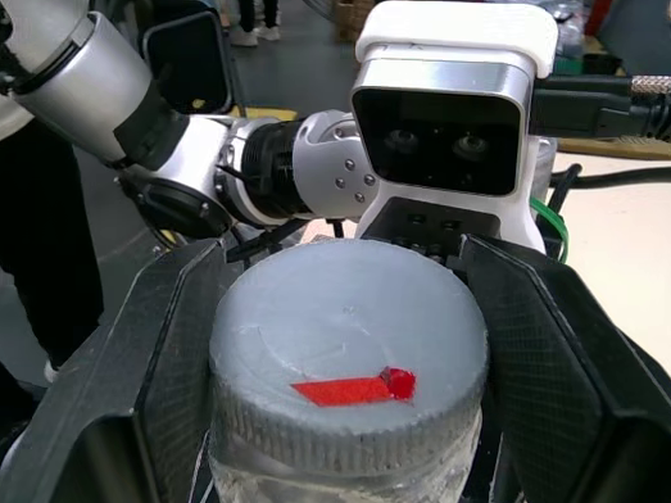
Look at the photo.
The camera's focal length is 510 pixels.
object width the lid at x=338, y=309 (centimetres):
4.4
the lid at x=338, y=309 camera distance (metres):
0.087
